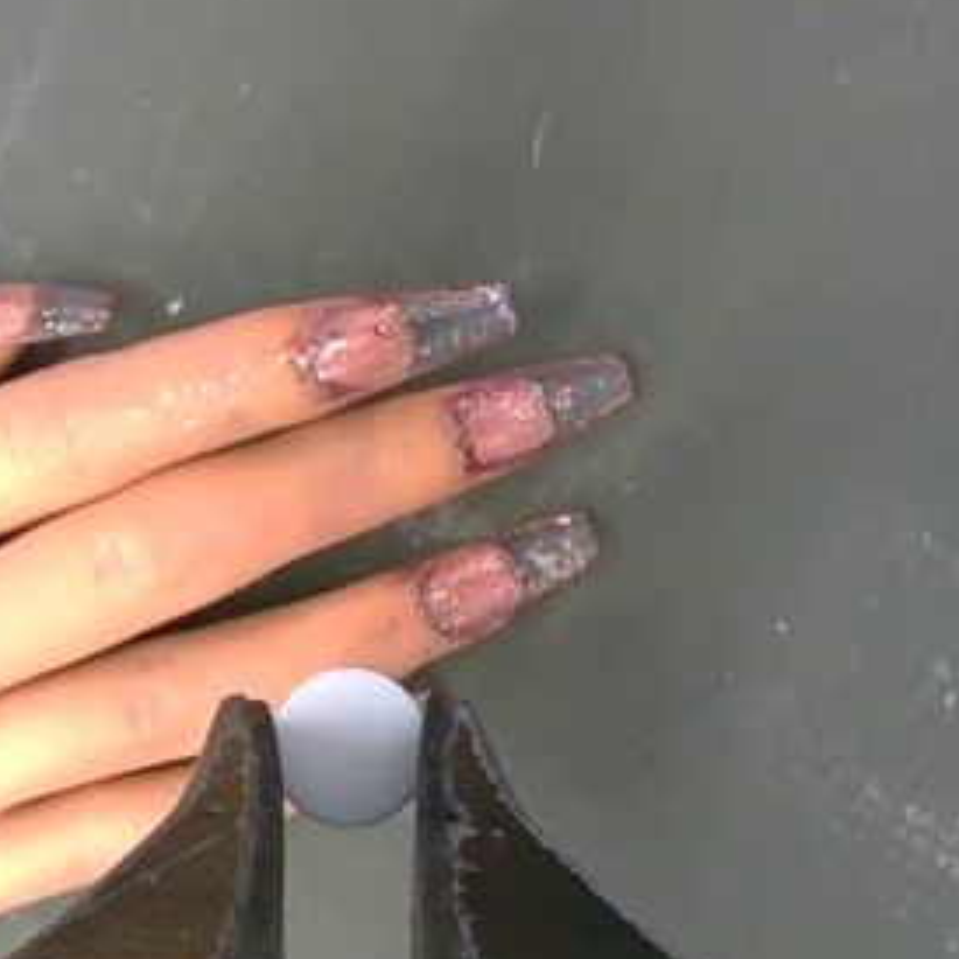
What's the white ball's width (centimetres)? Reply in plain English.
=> Side to side, the width of the white ball is about 1.3 centimeters.
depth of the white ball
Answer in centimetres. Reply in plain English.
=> From where the picture was taken, the white ball is about 13.2 centimeters away.
